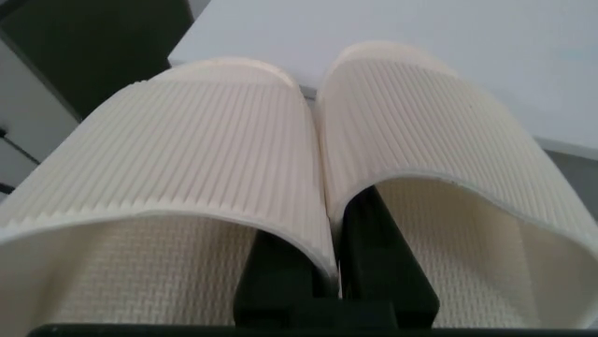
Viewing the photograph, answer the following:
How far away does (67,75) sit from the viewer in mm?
429

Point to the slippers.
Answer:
[196,140]

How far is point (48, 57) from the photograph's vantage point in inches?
15.74

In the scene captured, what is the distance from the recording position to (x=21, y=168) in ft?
1.30

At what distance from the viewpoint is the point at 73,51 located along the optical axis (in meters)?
0.43
